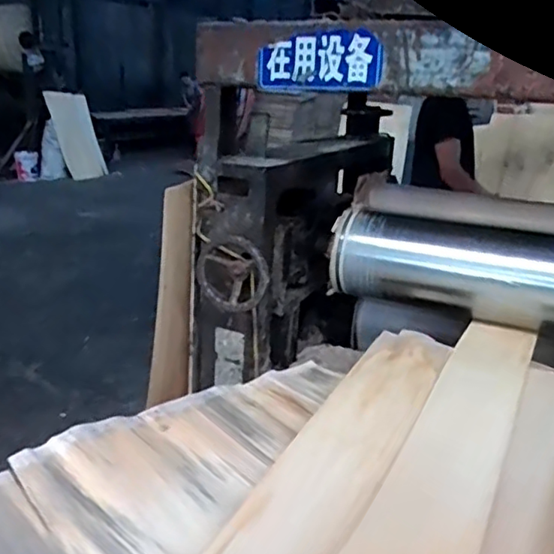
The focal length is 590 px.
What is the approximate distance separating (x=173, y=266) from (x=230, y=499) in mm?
576

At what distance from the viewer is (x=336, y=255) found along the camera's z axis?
1321 millimetres

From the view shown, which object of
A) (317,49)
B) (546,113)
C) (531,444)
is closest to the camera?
(531,444)

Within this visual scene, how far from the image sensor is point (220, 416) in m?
1.013

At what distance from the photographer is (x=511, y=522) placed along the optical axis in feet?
2.461

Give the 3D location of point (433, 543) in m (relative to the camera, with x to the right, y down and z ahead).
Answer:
(0.189, 0.322, 0.714)

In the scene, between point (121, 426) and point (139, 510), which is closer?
point (139, 510)

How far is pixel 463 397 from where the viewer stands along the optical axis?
3.239 ft

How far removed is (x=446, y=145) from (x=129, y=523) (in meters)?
1.861

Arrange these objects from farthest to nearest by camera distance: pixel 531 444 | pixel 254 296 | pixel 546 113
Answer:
pixel 546 113 > pixel 254 296 > pixel 531 444

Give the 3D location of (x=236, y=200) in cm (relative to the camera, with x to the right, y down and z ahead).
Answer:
(-8.3, -15.6, 121.6)

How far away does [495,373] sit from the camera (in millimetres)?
1051

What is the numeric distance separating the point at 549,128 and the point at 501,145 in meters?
0.199

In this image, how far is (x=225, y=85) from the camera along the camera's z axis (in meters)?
1.149

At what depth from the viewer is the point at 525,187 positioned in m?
2.593

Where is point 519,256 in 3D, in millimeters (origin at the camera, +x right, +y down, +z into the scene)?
(498, -42, 1232)

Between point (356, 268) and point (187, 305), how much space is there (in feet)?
1.281

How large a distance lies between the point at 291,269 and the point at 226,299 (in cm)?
22.9

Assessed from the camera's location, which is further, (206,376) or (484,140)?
(484,140)

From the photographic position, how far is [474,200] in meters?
1.356

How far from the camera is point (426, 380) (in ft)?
3.403

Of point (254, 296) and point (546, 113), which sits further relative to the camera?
point (546, 113)

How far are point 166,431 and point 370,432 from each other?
1.067 ft
